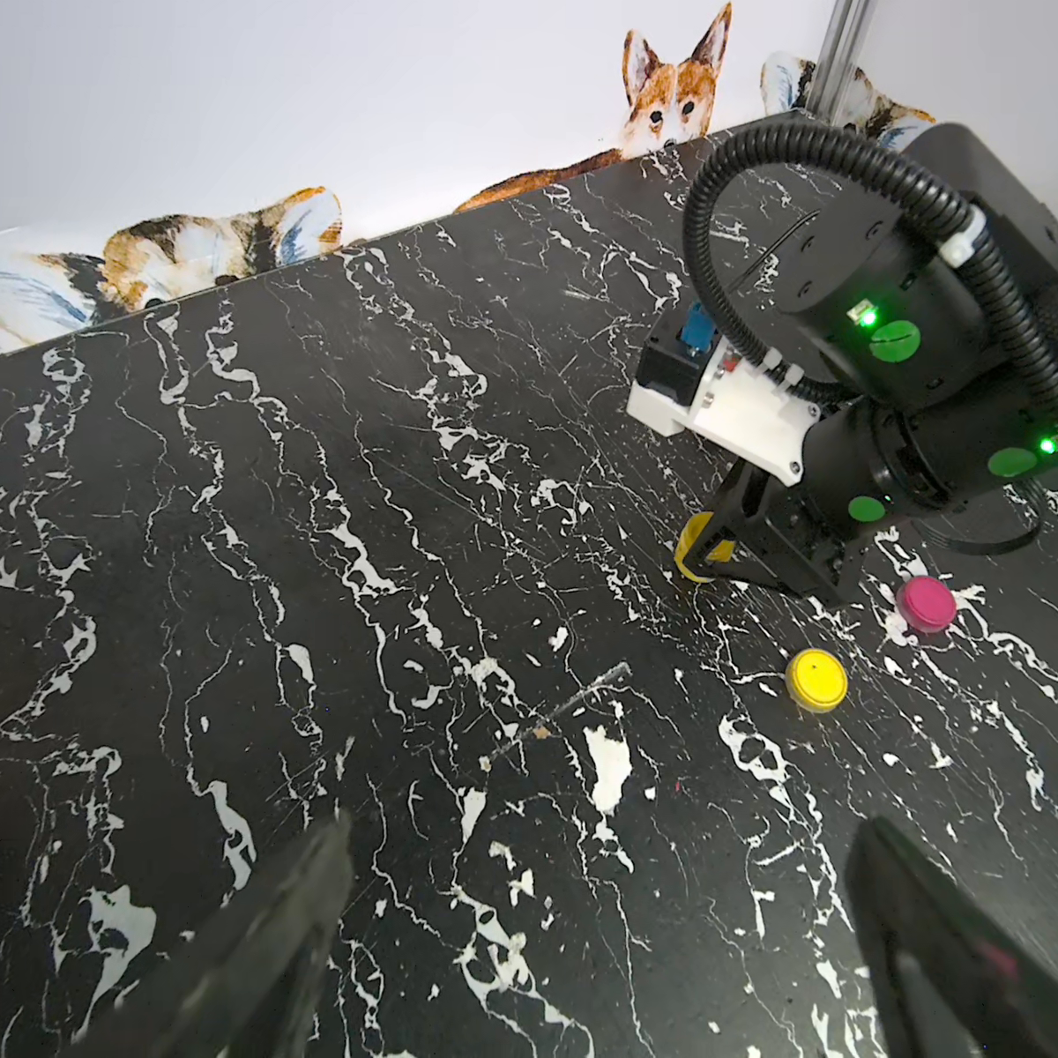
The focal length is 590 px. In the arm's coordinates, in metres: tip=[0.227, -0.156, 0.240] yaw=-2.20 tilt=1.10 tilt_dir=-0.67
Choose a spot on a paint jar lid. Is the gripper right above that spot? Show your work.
Paint jar lid: pixel (813, 670)
Where the gripper would land: (564, 933)
Offset right in the picture ≈ 0.142 m
Offset up in the picture ≈ 0.122 m
Picture right, in the arm's axes = (cos(yaw), sin(yaw)) = (cos(-2.20), sin(-2.20)) = (-0.589, -0.808)
Picture up, in the arm's axes = (-sin(yaw), cos(yaw)) = (0.808, -0.589)
Move = offset right × picture right + offset up × picture up = 0.142 × (-0.589, -0.808) + 0.122 × (0.808, -0.589) = (0.015, -0.187) m
Target = tip + move = (0.227, -0.156) + (0.015, -0.187) = (0.242, -0.343) m
Distance to move = √(0.015² + (-0.187)²) = 0.188 m
Lined up (within 0.02 m)? 0.188 ≥ 0.02, so no
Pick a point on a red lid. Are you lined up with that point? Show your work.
Red lid: pixel (925, 597)
Where the gripper would land: (564, 933)
Offset right in the picture ≈ 0.227 m
Offset up in the picture ≈ 0.170 m
Picture right, in the arm's axes = (cos(yaw), sin(yaw)) = (cos(-2.20), sin(-2.20)) = (-0.589, -0.808)
Picture up, in the arm's axes = (-sin(yaw), cos(yaw)) = (0.808, -0.589)
Move = offset right × picture right + offset up × picture up = 0.227 × (-0.589, -0.808) + 0.170 × (0.808, -0.589) = (0.004, -0.284) m
Target = tip + move = (0.227, -0.156) + (0.004, -0.284) = (0.231, -0.440) m
Distance to move = √(0.004² + (-0.284)²) = 0.284 m
Lined up (within 0.02 m)? 0.284 ≥ 0.02, so no
